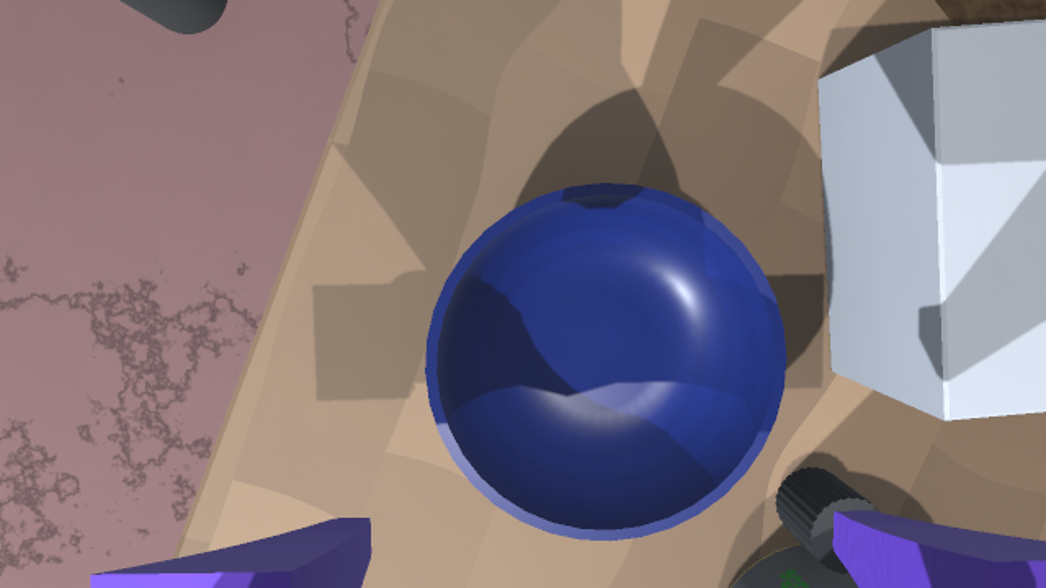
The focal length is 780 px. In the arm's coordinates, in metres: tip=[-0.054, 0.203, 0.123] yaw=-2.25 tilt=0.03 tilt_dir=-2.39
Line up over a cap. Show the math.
Cap: pixel (814, 510)
Going straight down, the gripper lands at: (567, 428)
Offset right in the picture ≈ 0.067 m
Offset up in the picture ≈ -0.019 m
Picture right, in the arm's axes = (cos(yaw), sin(yaw)) = (cos(-2.25), sin(-2.25)) = (-0.628, -0.778)
Picture up, in the arm's axes = (-sin(yaw), cos(yaw)) = (0.778, -0.628)
Move = offset right × picture right + offset up × picture up = 0.067 × (-0.628, -0.778) + (-0.019) × (0.778, -0.628) = (-0.057, -0.040) m
Goal = tip + move = (-0.054, 0.203) + (-0.057, -0.040) = (-0.111, 0.163) m
Distance to move = √((-0.057)² + (-0.040)²) = 0.070 m
Already lined up (within 0.02 m)? 0.070 ≥ 0.02, so no
